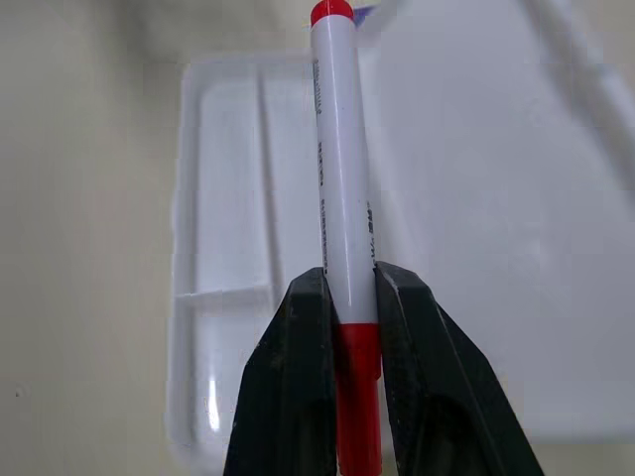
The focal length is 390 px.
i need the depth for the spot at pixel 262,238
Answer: The depth of the spot at pixel 262,238 is 18.3 centimetres.
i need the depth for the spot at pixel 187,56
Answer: The depth of the spot at pixel 187,56 is 24.0 centimetres.
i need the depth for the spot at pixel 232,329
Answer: The depth of the spot at pixel 232,329 is 16.5 centimetres.
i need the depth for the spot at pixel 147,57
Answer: The depth of the spot at pixel 147,57 is 23.9 centimetres.
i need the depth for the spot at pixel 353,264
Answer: The depth of the spot at pixel 353,264 is 9.2 centimetres.
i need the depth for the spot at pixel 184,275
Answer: The depth of the spot at pixel 184,275 is 17.5 centimetres.
